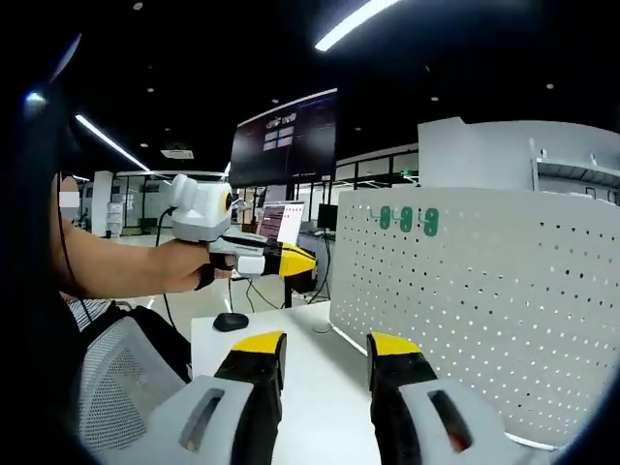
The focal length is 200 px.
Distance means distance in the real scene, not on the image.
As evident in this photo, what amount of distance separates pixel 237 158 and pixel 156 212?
6.12 metres

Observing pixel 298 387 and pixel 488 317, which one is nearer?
pixel 488 317

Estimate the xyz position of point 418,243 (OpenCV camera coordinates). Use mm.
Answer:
(161, 10, 319)

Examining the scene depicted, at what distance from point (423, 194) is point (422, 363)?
29.8 centimetres

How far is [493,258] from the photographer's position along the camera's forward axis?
203 mm

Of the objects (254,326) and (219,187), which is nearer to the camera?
(219,187)

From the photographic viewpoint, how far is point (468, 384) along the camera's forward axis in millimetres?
199

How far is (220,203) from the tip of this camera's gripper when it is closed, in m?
0.17

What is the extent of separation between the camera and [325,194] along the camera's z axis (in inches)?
200.42

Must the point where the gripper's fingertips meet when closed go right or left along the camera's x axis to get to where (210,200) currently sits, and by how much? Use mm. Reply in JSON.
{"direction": "left", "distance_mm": 132}

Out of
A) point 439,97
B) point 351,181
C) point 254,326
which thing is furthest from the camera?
point 351,181

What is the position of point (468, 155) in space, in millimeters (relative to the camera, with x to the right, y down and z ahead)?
(1951, -1100, 2059)

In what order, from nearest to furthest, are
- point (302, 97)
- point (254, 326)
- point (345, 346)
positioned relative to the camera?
point (345, 346)
point (254, 326)
point (302, 97)

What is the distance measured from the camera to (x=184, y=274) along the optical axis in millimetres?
205

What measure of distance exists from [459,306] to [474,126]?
299.4 cm

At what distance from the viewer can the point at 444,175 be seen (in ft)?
7.76

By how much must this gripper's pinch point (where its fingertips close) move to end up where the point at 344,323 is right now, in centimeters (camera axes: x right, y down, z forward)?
(4.6, 16.4, 36.5)

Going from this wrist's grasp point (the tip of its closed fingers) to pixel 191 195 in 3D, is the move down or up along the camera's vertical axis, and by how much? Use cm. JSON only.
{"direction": "up", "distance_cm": 10.1}

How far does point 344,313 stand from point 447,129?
3022 mm

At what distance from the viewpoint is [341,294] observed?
1.667ft

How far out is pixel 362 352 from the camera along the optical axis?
42.8 cm

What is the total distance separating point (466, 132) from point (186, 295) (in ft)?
14.46

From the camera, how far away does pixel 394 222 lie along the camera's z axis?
362 millimetres

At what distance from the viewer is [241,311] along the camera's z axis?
2.10 meters

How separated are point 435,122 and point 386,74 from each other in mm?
1204

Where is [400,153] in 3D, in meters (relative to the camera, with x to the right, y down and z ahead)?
(1.603, -1.725, 3.724)

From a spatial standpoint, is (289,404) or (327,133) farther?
(327,133)
